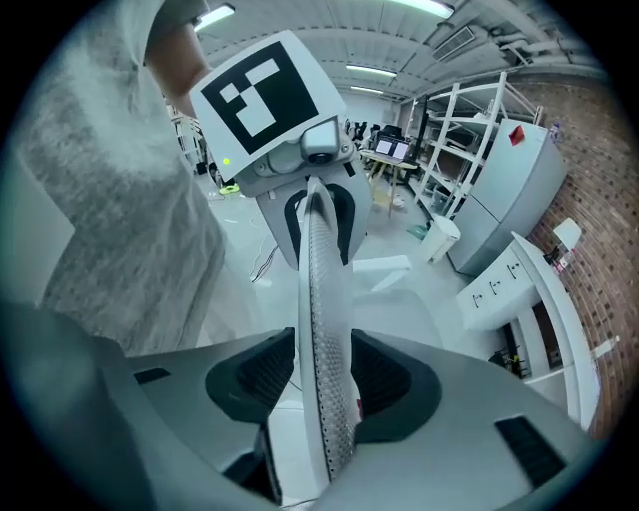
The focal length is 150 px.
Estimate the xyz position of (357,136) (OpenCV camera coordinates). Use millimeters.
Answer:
(1261, -4015, 4219)

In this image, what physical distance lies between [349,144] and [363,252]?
1277 mm

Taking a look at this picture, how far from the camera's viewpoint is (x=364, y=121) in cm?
385.5

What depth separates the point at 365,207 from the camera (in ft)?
0.451

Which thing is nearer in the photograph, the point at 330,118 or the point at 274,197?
the point at 330,118

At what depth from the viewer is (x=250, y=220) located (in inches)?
58.10

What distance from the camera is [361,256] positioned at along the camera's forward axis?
1280 mm

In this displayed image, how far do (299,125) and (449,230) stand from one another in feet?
4.931

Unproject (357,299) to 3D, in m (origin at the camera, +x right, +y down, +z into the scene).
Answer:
(0.257, 0.298, 0.979)

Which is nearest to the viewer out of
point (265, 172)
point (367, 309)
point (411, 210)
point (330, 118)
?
point (330, 118)

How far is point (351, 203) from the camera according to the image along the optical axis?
0.137 metres

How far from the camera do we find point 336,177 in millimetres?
120

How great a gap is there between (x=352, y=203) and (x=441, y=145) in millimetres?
2597

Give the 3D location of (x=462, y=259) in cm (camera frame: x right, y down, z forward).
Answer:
(138.9, 3.7, 113.1)

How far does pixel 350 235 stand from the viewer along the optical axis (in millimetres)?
155

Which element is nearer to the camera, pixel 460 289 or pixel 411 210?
pixel 460 289

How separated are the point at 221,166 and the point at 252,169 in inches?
1.15

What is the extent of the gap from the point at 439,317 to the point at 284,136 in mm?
1381

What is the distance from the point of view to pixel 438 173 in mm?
1697

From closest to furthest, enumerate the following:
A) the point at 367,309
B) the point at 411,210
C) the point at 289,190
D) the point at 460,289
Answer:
1. the point at 289,190
2. the point at 367,309
3. the point at 460,289
4. the point at 411,210

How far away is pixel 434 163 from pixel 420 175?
30.83 inches

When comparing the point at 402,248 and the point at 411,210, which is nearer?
the point at 402,248

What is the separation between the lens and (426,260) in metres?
1.315
